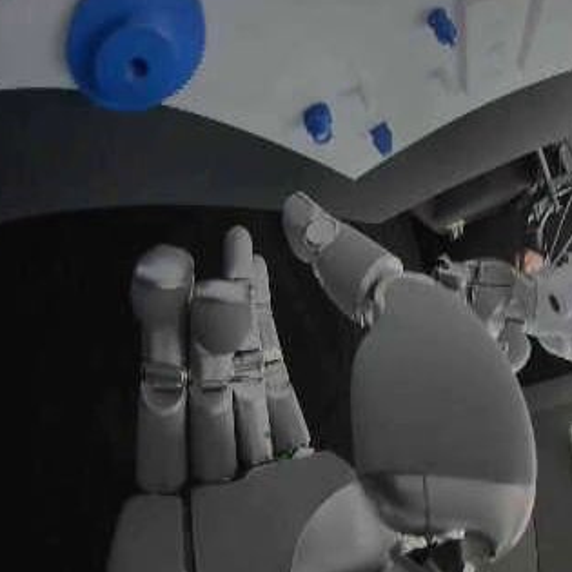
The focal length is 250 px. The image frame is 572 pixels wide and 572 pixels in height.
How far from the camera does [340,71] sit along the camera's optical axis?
14.4cm

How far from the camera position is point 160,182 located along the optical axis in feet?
0.648

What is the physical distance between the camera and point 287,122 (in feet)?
0.598

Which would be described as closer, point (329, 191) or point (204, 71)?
point (204, 71)

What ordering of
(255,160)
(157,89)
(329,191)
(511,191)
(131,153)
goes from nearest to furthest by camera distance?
(157,89) → (131,153) → (255,160) → (329,191) → (511,191)

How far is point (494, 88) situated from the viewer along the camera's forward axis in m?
0.167

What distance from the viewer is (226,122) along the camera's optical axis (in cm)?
16.0

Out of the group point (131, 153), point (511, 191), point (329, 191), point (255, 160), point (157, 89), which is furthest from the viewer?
point (511, 191)

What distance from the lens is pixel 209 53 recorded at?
10.6 centimetres

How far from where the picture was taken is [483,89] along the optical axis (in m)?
0.171

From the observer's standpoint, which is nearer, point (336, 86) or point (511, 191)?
point (336, 86)

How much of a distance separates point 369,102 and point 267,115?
87 mm

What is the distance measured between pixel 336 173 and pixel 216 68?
22.4cm

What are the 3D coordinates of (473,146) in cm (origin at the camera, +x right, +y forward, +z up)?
(31.8, 32.5, 20.6)

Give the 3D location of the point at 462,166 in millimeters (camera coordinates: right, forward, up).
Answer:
(367, 417, 216)

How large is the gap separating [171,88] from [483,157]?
0.568 metres

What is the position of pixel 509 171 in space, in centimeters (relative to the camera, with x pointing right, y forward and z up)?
(117.1, 91.8, 53.1)

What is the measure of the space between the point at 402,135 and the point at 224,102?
0.673 ft

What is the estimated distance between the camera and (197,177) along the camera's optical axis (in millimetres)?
214

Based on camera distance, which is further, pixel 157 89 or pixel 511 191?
pixel 511 191

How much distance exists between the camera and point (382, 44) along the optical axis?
0.125m

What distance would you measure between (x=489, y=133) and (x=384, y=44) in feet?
1.031
